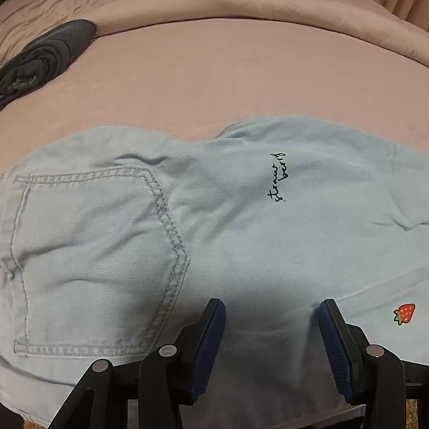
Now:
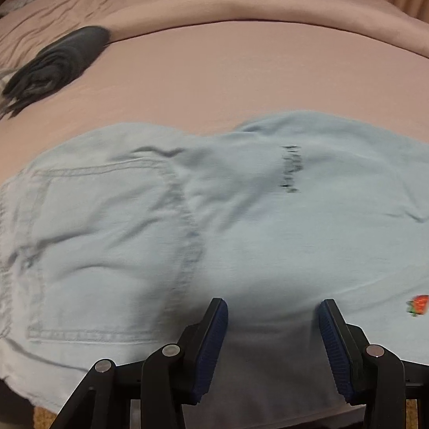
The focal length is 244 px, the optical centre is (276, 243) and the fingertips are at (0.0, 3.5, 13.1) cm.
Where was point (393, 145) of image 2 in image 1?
[381, 151]
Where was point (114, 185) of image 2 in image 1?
[97, 194]
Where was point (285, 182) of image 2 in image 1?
[273, 190]
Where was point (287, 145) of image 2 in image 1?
[275, 152]
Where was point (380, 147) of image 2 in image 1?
[368, 154]
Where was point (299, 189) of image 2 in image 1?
[287, 197]
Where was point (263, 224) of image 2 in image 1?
[250, 235]
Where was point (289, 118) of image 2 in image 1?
[277, 124]
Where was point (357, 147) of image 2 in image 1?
[345, 153]
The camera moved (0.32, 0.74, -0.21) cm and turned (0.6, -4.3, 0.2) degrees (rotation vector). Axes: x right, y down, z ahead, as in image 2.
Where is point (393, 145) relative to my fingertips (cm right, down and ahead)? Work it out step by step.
Match in image 1: (381, 151)
Lens distortion: too large to triangulate
Depth by eye ≈ 18.9 cm
Right of the camera ≈ 10.5 cm
Down from the camera ≈ -8.8 cm
Offset = (right, down, depth) - fingertips = (10.5, -8.8, 18.9) - (0.0, 3.5, 13.1) = (10.5, -12.3, 5.8) cm
Between the fingers? no
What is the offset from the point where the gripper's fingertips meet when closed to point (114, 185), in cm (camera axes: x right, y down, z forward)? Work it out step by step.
Match in image 1: (97, 194)
Lens distortion: too large to triangulate
Depth by eye ≈ 12.0 cm
Right of the camera ≈ -9.8 cm
Down from the camera ≈ -3.5 cm
Offset = (right, down, depth) - fingertips = (-9.8, -3.5, 12.0) - (0.0, 3.5, 13.1) = (-9.8, -7.0, -1.1) cm
Between the fingers? no
